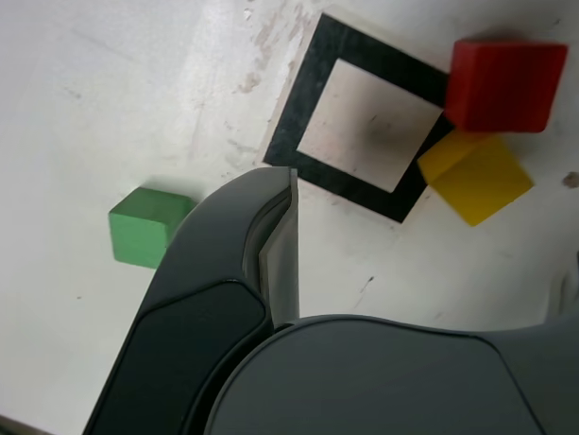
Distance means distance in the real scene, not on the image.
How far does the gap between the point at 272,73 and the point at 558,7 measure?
155 mm

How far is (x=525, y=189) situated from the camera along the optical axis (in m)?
0.20

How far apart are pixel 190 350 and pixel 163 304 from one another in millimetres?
13

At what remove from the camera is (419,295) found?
0.952 ft

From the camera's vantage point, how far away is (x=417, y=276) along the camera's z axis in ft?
0.93

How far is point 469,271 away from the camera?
0.27m

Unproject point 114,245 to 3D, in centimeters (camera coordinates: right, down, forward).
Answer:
(-12.3, 2.0, 25.6)

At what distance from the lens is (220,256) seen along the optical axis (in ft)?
0.27

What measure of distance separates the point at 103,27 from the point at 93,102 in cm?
5.0

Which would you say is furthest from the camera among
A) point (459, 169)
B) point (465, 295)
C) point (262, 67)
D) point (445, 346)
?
point (465, 295)

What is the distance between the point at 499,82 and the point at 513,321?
0.20 meters

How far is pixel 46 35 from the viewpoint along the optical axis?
0.23 meters

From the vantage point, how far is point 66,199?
0.958ft

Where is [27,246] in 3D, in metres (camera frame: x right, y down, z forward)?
(-0.234, 0.026, 0.323)

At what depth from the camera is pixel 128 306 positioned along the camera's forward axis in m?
0.34

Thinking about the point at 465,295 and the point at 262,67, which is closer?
the point at 262,67

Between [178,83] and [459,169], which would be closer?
[459,169]

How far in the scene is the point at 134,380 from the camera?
6.1 centimetres

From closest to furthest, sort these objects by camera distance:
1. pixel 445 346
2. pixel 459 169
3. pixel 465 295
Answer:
pixel 445 346
pixel 459 169
pixel 465 295

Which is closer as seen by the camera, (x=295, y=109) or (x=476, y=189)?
(x=476, y=189)

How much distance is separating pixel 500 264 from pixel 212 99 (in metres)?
0.23

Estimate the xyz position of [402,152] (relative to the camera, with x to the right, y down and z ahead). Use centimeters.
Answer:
(7.3, -4.2, 23.9)

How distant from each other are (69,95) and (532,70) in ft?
0.91
